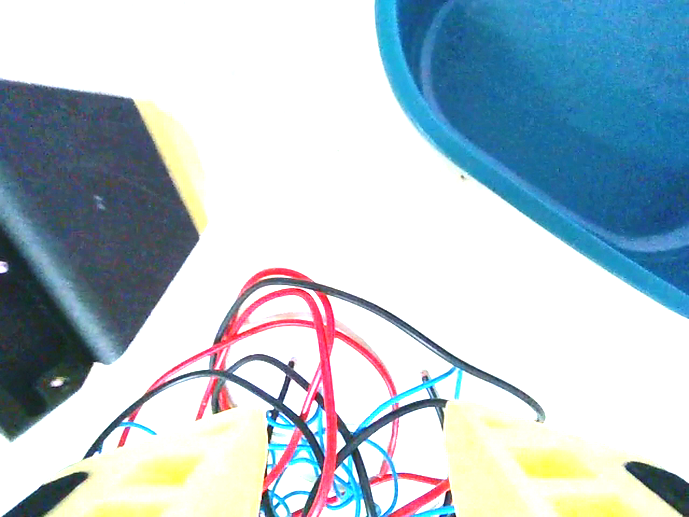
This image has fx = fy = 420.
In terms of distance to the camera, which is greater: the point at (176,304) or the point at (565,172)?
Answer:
the point at (176,304)
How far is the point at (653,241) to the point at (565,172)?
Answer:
about 45 mm
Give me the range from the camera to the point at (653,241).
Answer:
about 164 mm
